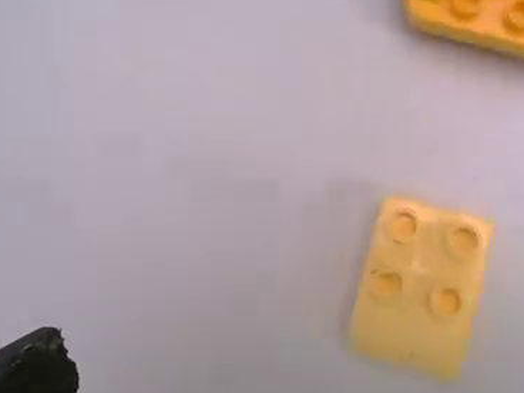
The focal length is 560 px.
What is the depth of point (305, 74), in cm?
18.6
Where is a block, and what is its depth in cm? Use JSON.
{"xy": [420, 286], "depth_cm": 15.0}
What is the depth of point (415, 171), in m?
0.176
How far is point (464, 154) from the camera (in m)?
0.175
